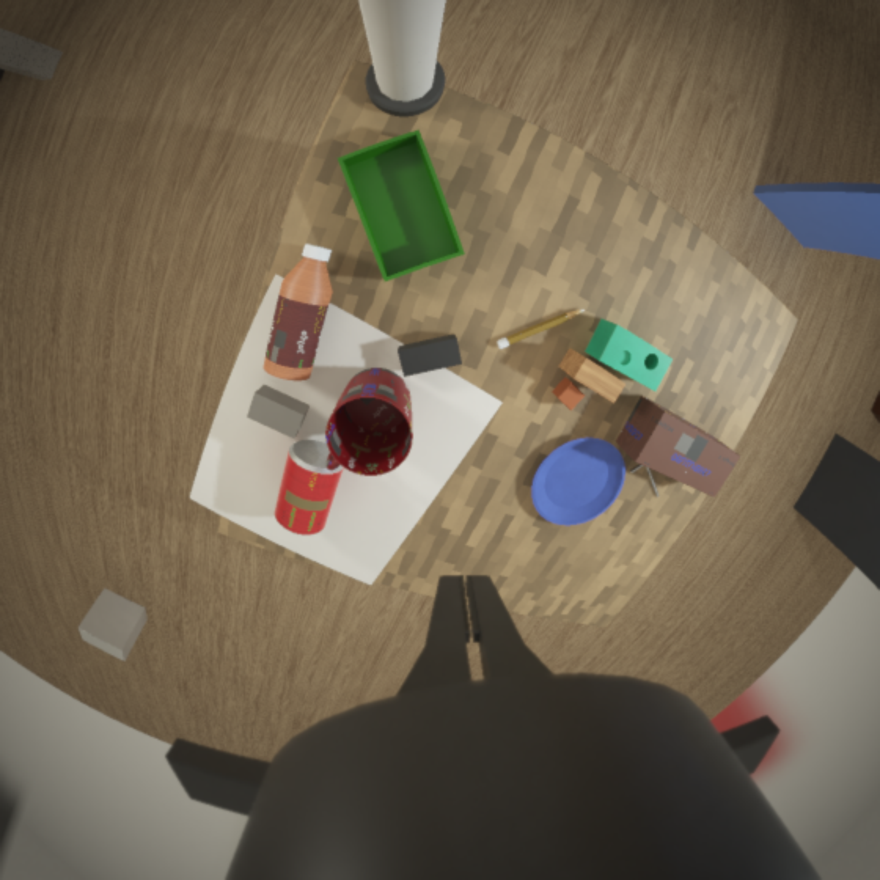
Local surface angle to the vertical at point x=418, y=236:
90 degrees
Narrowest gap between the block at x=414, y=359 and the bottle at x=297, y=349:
0.09 m
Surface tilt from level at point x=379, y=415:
0 degrees
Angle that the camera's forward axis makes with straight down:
25 degrees
